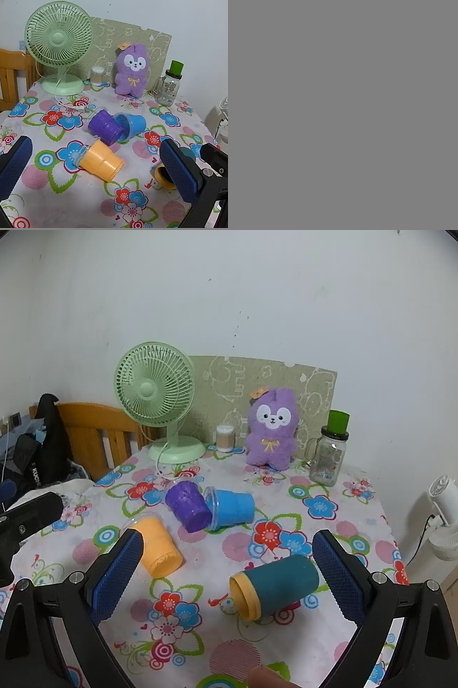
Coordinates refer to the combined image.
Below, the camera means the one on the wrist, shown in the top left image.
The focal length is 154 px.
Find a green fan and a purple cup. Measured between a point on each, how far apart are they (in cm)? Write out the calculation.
Green fan: pixel (59, 47), depth ≈ 43.3 cm
Purple cup: pixel (105, 127), depth ≈ 35.5 cm
Gap in the image plane ≈ 25.4 cm
Depth gap = 43.3 - 35.5 = 7.8 cm
Straight-line distance = √(gap in the image plane² + depth gap²) = √(25.4² + 7.8²) = 26.6 cm
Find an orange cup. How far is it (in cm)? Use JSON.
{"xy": [101, 160], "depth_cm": 26.1}
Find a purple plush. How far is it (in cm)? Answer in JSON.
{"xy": [132, 70], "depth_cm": 58.6}
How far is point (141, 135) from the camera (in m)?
0.422
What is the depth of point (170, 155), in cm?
9.1
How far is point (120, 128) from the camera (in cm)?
35.5
